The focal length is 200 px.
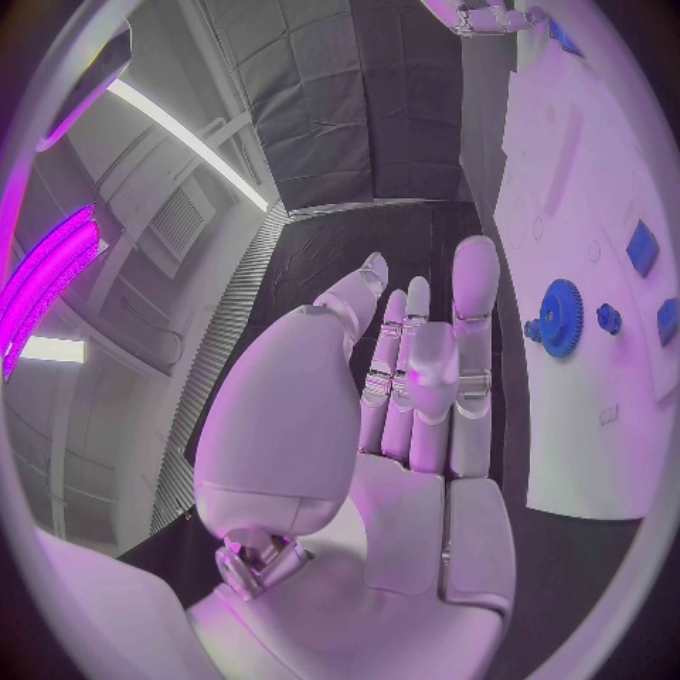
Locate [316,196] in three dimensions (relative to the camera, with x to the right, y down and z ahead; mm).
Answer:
(-192, -837, 1226)

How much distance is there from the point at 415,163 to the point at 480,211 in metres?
0.798

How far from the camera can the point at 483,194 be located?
308 mm

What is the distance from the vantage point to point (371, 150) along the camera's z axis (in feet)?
2.916

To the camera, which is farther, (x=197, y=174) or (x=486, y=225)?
(x=197, y=174)

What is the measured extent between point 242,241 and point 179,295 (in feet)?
2.350

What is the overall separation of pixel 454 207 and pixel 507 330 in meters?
0.998

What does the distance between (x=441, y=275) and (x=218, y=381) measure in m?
1.230

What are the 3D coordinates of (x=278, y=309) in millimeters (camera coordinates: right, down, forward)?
(-363, -144, 1034)

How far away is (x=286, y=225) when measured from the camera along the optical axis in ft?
4.650

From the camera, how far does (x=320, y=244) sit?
3.759 feet

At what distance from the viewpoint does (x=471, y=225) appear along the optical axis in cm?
82.6

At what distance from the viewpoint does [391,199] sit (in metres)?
1.108

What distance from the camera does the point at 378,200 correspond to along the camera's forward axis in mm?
1148

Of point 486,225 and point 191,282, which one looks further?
point 191,282

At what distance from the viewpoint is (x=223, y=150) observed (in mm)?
1502

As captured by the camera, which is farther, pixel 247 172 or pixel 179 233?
pixel 247 172

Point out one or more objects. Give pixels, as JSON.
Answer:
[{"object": "blue gear", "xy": [560, 316]}]
